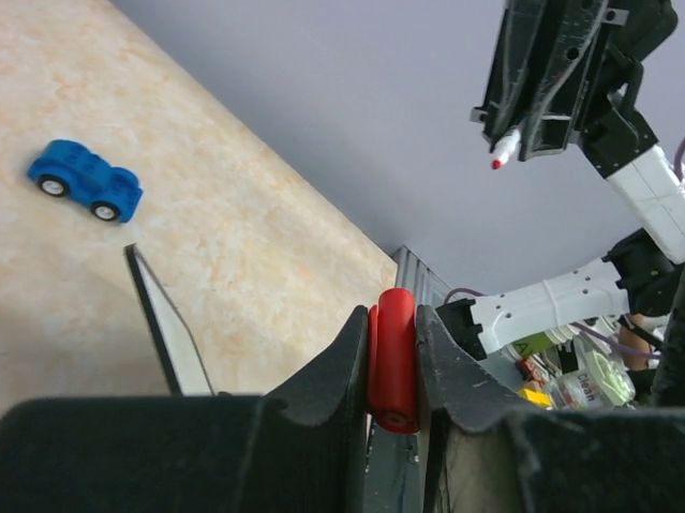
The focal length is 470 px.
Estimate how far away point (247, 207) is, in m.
0.662
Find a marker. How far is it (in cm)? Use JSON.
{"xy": [508, 144], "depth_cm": 25.9}
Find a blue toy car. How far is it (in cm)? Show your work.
Pixel: (73, 175)
Edge pixels: (76, 201), (98, 156)
Apparent span = √((98 - 76)² + (201 - 156)²) = 50 px
Real span ≈ 5.0 cm
Distance = focal length × real span / apparent span = 470 × 5.0 / 50 = 47.0 cm
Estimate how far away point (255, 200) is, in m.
0.685
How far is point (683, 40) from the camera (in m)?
0.687
